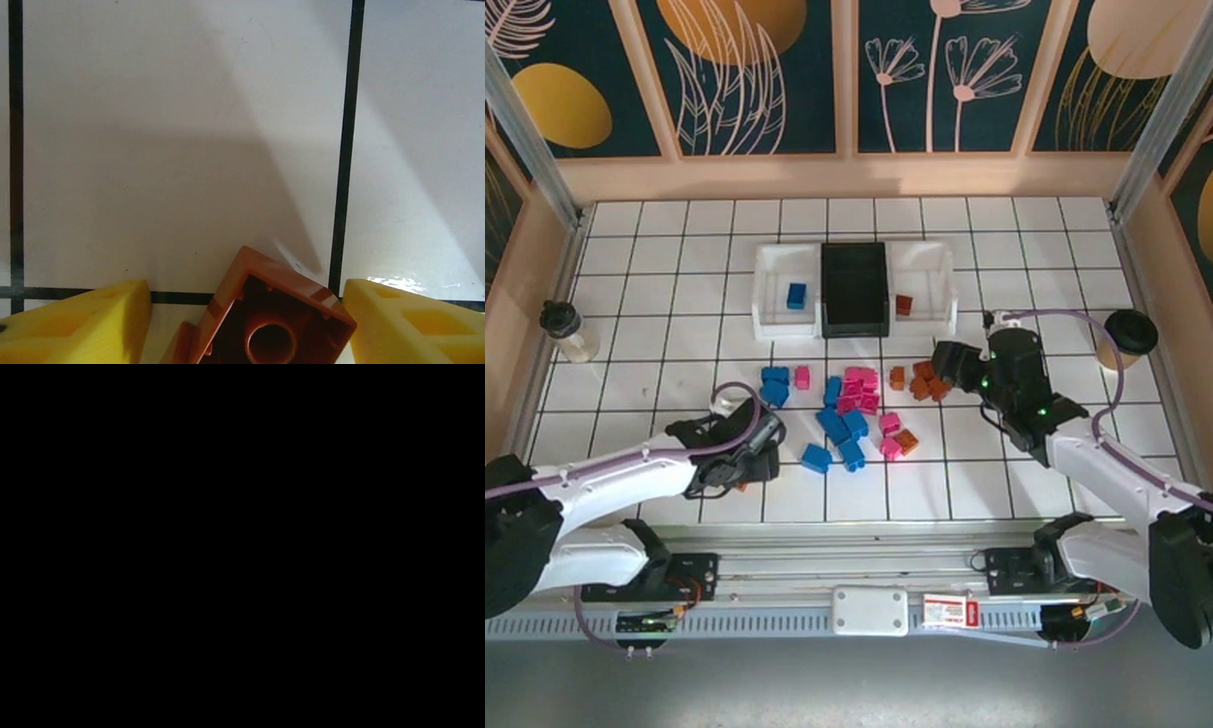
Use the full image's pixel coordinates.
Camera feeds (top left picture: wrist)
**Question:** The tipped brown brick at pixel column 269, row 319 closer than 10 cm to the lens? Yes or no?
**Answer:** Yes.

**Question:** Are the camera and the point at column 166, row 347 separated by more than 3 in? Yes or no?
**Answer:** Yes.

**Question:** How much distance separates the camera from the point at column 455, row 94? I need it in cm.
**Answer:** 9.4 cm.

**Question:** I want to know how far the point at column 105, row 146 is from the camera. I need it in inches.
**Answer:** 3.5 in.

